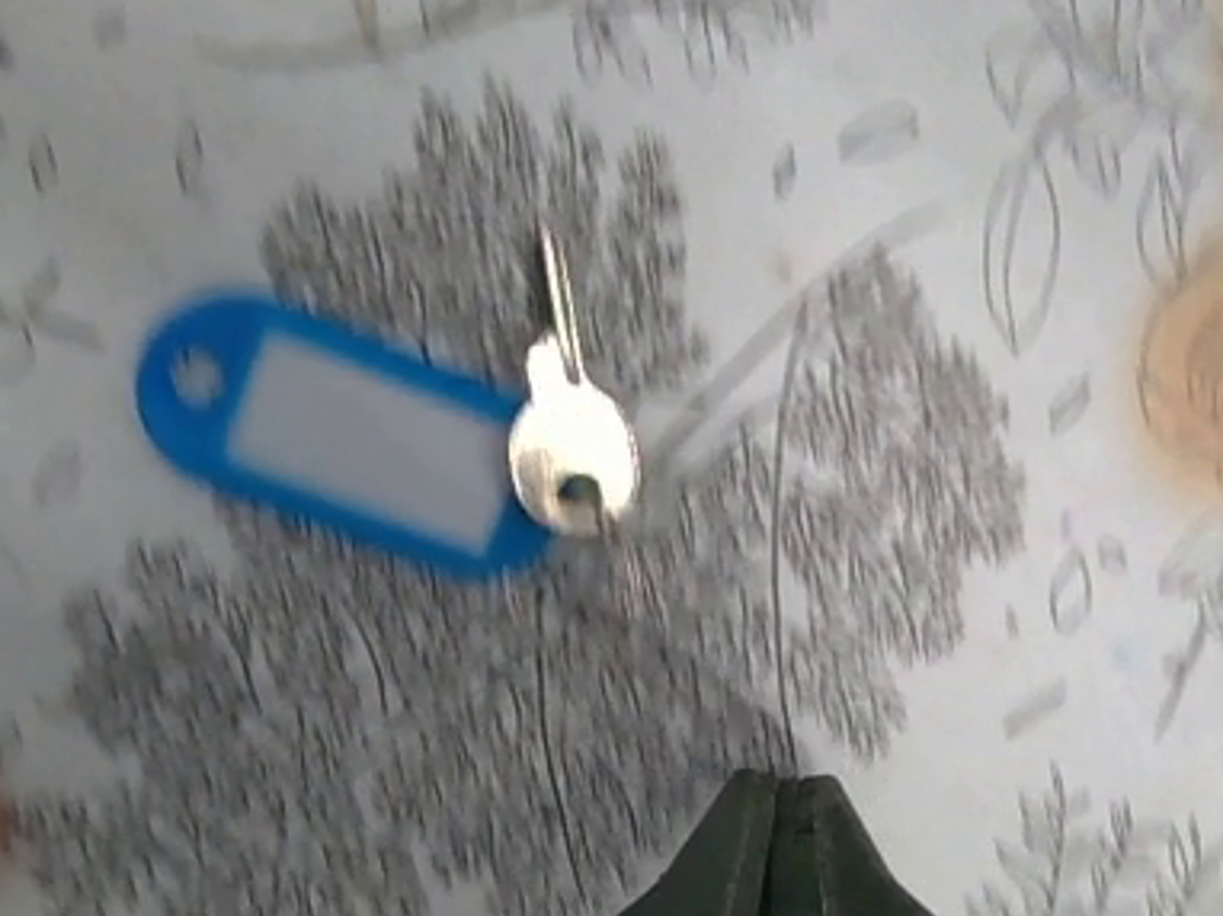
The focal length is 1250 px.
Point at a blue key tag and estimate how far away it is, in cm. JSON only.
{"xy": [273, 405], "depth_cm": 13.9}
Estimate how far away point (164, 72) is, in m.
0.13
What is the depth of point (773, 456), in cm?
14.5
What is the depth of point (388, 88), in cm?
13.4
